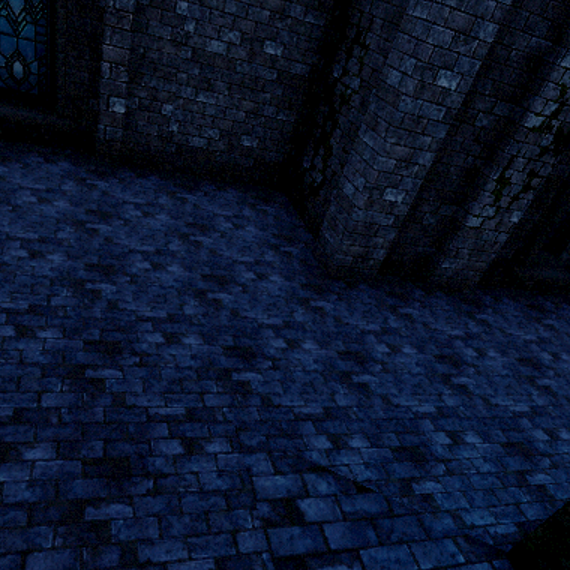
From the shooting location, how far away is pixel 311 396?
17.0ft

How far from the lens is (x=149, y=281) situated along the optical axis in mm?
6070

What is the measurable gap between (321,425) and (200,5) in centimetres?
680

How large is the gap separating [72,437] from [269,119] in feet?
23.6

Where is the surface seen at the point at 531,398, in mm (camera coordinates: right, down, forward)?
(3251, 1543, 6522)

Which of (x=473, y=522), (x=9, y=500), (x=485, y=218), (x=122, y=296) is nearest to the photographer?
(x=9, y=500)

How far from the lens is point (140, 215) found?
749cm

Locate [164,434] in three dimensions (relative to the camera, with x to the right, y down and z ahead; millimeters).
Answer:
(-1097, 1355, 4121)

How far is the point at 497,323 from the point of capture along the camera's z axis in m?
8.10

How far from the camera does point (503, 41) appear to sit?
6.68 metres

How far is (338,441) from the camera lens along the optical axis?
4.73m

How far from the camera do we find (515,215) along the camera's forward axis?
26.4 ft

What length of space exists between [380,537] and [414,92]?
5119 millimetres

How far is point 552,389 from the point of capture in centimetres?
688

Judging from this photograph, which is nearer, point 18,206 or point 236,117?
point 18,206

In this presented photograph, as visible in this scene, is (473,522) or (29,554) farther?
(473,522)

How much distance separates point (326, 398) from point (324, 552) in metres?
1.80

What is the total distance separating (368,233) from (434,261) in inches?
64.3

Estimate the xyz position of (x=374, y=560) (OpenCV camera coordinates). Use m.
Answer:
(0.73, 2.27, 3.75)

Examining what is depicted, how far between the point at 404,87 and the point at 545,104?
6.79 feet

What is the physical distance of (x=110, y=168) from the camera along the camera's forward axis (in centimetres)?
860

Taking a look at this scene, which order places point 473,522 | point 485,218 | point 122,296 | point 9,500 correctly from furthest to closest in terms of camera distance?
point 485,218, point 122,296, point 473,522, point 9,500

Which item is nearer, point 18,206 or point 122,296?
point 122,296
